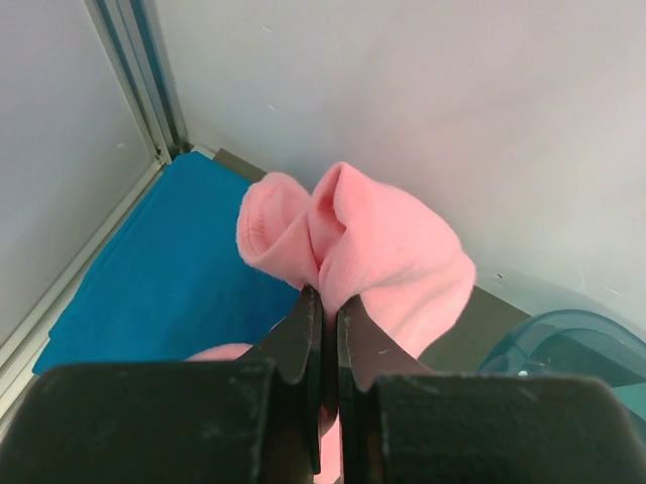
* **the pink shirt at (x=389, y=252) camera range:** 14.7 centimetres.
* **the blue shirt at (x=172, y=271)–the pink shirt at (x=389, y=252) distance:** 23.5 centimetres.
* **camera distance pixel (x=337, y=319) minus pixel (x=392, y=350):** 2.2 centimetres.
